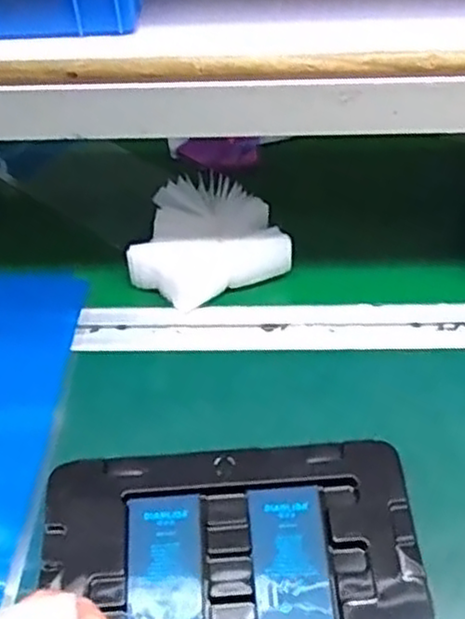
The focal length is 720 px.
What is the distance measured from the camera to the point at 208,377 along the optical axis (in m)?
0.53

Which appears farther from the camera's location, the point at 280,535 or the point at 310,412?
the point at 310,412

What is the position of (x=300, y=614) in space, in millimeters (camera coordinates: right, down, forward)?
(38, 170, 411)

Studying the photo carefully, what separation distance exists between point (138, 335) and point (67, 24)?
255 mm

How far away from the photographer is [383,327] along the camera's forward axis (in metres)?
0.57

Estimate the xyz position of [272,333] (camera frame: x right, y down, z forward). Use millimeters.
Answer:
(31, 18, 560)

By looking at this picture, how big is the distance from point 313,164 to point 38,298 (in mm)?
295

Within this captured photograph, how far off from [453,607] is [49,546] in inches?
9.55

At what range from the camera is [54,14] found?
38.2cm

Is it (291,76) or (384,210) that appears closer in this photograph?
(291,76)

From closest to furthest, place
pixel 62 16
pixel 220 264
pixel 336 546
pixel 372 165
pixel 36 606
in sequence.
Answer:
1. pixel 36 606
2. pixel 62 16
3. pixel 336 546
4. pixel 220 264
5. pixel 372 165

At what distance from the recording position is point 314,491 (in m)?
0.45

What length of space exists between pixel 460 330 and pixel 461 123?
196 millimetres

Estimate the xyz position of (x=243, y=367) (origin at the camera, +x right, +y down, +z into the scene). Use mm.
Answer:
(8, 42, 528)

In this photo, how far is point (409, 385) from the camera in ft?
1.63

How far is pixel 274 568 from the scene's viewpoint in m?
0.42

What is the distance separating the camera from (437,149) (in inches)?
27.59

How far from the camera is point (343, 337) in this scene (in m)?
0.56

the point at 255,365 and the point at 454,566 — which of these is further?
the point at 255,365

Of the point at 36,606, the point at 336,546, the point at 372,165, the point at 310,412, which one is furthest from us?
the point at 372,165

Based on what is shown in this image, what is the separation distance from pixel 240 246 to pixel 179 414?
13.7 cm

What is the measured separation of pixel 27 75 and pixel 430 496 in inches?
13.92

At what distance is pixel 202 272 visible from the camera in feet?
1.84
